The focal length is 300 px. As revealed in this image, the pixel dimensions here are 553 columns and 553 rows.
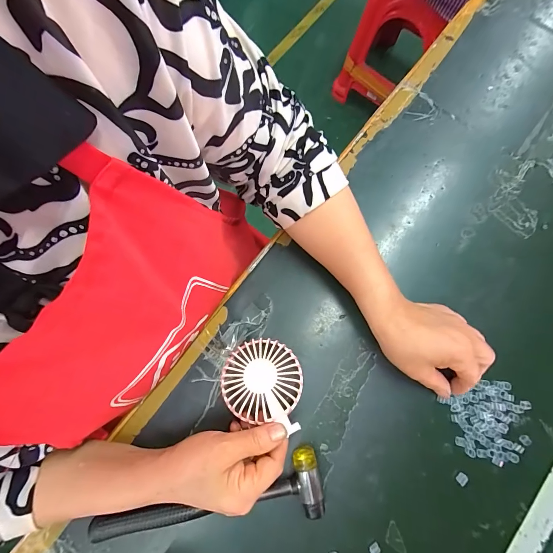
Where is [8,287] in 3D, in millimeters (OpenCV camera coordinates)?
(-164, 7, 189)

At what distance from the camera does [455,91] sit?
42.1 cm

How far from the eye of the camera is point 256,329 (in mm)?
362

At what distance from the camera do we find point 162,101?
0.605 ft

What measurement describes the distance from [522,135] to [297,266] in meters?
0.358

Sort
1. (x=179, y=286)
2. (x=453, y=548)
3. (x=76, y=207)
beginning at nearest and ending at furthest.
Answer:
1. (x=76, y=207)
2. (x=179, y=286)
3. (x=453, y=548)

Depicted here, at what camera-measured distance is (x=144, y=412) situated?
34.4 centimetres

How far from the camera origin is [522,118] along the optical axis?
409 millimetres

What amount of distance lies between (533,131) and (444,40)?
0.613 feet

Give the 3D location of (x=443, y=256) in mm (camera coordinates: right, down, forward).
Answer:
(212, -25, 374)

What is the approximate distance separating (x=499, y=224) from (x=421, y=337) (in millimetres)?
213

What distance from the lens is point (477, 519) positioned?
1.004 ft

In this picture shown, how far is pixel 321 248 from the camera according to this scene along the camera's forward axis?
32.2 centimetres

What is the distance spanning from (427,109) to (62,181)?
0.453 m

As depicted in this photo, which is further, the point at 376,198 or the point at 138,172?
the point at 376,198

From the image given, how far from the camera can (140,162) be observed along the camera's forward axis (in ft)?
0.649

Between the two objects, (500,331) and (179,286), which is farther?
(500,331)

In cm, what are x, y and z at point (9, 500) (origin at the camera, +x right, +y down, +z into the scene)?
(-22.4, 18.8, 25.7)

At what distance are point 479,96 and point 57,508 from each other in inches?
26.77

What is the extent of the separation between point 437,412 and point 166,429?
308 mm

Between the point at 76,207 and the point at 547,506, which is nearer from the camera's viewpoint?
the point at 76,207

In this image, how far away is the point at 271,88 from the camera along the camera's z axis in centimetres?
25.4

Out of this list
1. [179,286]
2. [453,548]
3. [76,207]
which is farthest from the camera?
[453,548]
